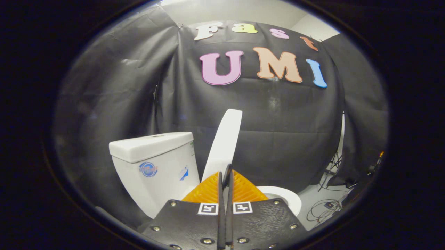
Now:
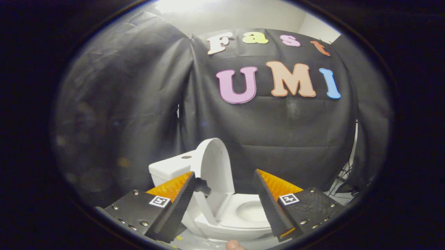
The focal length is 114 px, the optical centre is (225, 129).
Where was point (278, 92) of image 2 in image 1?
[264, 74]
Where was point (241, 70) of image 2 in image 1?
[226, 53]
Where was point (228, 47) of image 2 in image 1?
[216, 34]
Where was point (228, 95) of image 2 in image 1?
[211, 77]
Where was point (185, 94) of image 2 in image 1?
[165, 75]
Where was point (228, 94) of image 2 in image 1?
[211, 75]
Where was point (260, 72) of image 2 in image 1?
[246, 56]
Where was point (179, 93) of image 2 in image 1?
[159, 73]
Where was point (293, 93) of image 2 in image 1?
[279, 76]
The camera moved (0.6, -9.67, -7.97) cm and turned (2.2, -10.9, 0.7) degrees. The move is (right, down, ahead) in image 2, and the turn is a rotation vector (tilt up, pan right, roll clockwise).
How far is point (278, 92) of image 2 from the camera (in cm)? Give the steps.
Match in image 1: (264, 74)
Lens distortion: too large to triangulate
Estimated depth ≈ 67.3 cm
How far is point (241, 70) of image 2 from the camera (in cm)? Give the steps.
Match in image 1: (226, 53)
Lens distortion: too large to triangulate
Estimated depth ≈ 74.9 cm
